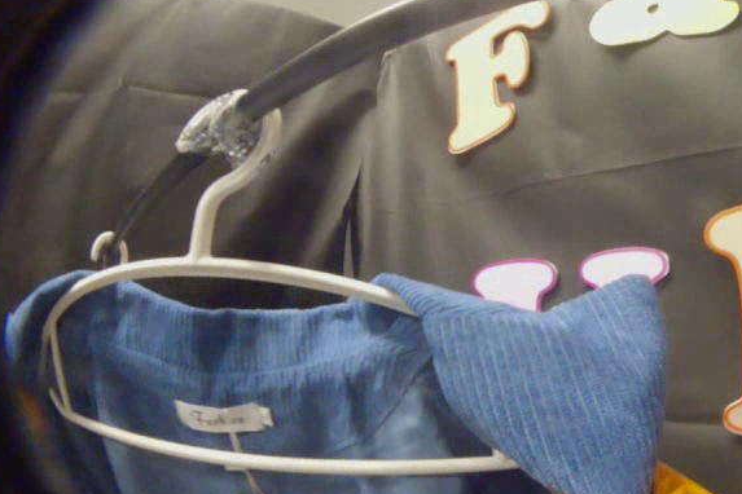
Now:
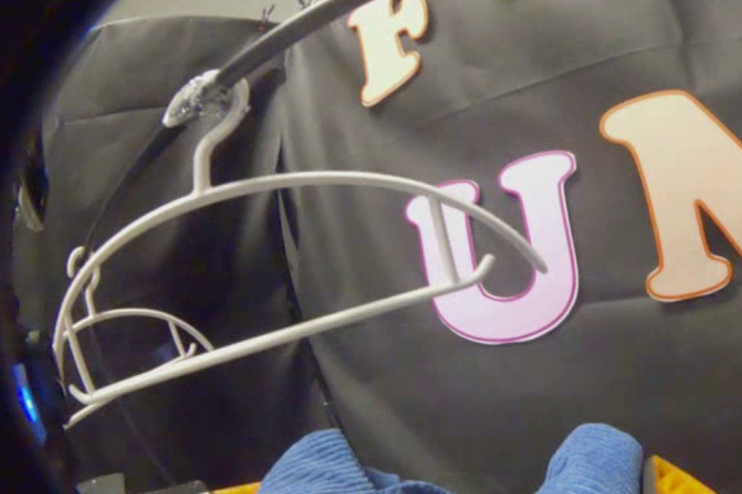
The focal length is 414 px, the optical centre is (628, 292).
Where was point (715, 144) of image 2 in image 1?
out of view
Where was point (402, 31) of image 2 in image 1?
[500, 76]
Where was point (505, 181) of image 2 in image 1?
[588, 272]
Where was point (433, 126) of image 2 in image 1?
[519, 191]
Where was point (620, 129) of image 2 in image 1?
[727, 239]
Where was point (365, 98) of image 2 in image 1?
[452, 145]
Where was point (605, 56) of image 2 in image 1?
[720, 145]
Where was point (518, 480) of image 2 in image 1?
out of view
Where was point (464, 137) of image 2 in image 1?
[551, 212]
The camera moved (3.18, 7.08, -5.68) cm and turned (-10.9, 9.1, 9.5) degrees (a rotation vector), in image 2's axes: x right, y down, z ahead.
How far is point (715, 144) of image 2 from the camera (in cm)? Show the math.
Match in image 1: out of view, so can't triangulate
Estimated depth ≈ 50.0 cm
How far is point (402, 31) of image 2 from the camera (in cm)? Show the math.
Match in image 1: (500, 76)
Lens distortion: too large to triangulate
Estimated depth ≈ 55.7 cm
